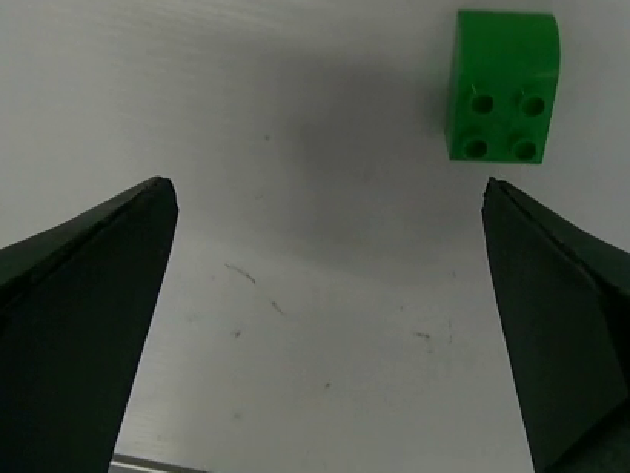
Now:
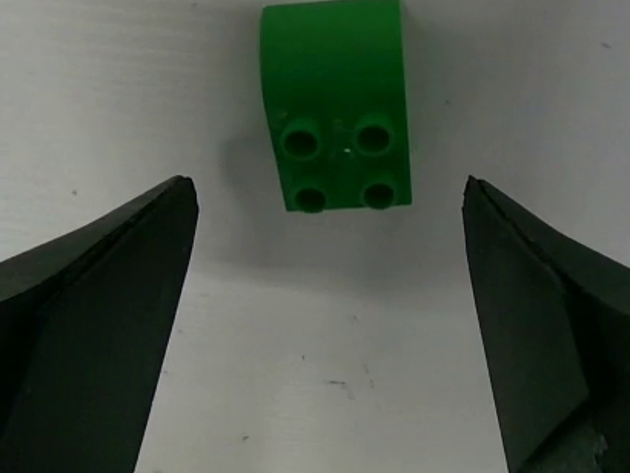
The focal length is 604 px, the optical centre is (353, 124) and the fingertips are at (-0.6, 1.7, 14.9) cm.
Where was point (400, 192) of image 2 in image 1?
[539, 150]
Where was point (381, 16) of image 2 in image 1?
[544, 26]
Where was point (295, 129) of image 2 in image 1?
[482, 94]
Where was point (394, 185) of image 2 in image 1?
[537, 144]
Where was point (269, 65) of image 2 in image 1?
[465, 51]
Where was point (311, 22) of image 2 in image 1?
[495, 26]
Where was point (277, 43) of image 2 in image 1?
[470, 38]
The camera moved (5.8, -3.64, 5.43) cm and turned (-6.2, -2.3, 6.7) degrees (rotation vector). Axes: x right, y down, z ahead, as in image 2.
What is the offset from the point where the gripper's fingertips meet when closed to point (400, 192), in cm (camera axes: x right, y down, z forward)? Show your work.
Same point in image 1: (539, 150)
Lens distortion: small
Without the rotation = (539, 150) rotated by (6.2, 2.3, -6.7) degrees = (564, 61)
Shift in x = 564 - 400 = 164 px
Pixels from centre = 564 - 353 = 211 px
Depth = (focal length · move right - pixels from centre · move ahead) / shift = (604 · 5.8 - 211 · 5.43) / 164 = (3503.2 - 1145.73) / 164 = 2357.47 / 164 = 14.4 cm
Right of the camera = (x - centre x) · depth / focal length = (400 - 353) · 14.4 / 604 = 1.1 cm
Down from the camera = (y - centre y) · depth / focal length = (192 - 124) · 14.4 / 604 = 1.6 cm
Offset = (right, down, depth) - fingertips = (1.1, 1.6, 14.4) - (-0.6, 1.7, 14.9) = (1.7, -0.1, -0.5) cm
Between the fingers? yes
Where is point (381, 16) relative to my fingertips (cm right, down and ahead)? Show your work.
Same point in image 1: (544, 26)
Lens distortion: small
Without the rotation = (544, 26) rotated by (6.2, 2.3, -6.7) degrees = (559, -68)
Shift in x = 559 - 381 = 178 px
Pixels from centre = 559 - 353 = 206 px
Depth = (focal length · move right - pixels from centre · move ahead) / shift = (604 · 5.8 - 206 · 5.43) / 178 = (3503.2 - 1118.58) / 178 = 2384.62 / 178 = 13.4 cm
Right of the camera = (x - centre x) · depth / focal length = (381 - 353) · 13.4 / 604 = 0.6 cm
Down from the camera = (y - centre y) · depth / focal length = (16 - 124) · 13.4 / 604 = -2.4 cm
Offset = (right, down, depth) - fingertips = (0.6, -2.4, 13.4) - (-0.6, 1.7, 14.9) = (1.2, -4.1, -1.5) cm
Between the fingers? no
